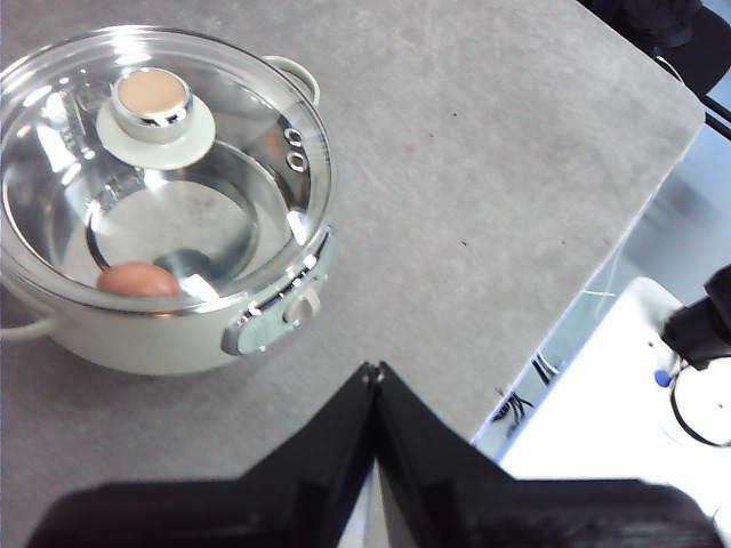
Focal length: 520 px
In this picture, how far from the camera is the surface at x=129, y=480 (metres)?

0.392 meters

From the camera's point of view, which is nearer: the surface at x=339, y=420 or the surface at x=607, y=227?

the surface at x=339, y=420

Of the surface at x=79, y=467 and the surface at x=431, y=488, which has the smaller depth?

the surface at x=431, y=488

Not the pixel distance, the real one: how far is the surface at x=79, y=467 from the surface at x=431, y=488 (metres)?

0.408 meters

